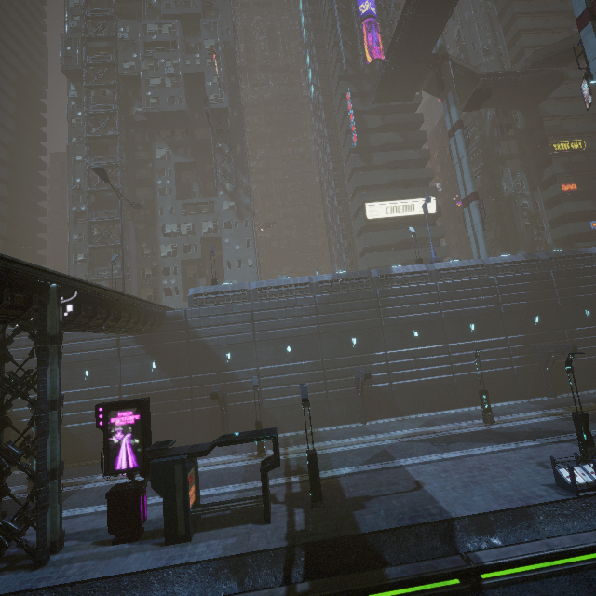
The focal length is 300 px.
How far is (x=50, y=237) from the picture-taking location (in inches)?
2918

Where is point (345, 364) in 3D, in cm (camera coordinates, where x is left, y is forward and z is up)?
(-433, 2742, -613)

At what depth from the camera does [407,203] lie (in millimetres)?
41938

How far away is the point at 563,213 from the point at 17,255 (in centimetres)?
8212

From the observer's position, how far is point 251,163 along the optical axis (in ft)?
236

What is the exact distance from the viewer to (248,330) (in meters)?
27.4

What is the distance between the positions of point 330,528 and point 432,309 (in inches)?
851

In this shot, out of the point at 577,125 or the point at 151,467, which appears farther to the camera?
the point at 577,125

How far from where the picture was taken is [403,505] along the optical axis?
13.6 meters

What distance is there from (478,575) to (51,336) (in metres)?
20.1

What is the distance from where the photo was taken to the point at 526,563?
1058cm

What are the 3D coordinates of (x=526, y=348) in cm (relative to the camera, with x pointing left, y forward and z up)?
(-2198, 2866, -488)

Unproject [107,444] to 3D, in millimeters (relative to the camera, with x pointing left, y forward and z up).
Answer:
(8867, 13875, -6829)

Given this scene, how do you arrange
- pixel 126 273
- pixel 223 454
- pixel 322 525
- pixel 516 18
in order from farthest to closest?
pixel 516 18 > pixel 126 273 > pixel 223 454 > pixel 322 525

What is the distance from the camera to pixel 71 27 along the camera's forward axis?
46.3 m

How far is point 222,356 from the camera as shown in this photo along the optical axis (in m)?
27.1

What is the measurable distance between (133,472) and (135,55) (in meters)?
54.7

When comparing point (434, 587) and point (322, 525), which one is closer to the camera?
point (434, 587)

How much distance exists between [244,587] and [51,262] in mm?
87660

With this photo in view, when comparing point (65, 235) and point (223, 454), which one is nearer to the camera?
point (223, 454)

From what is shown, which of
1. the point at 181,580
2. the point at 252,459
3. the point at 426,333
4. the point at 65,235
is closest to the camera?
the point at 181,580

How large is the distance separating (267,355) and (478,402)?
66.1ft

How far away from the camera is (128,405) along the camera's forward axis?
1412cm
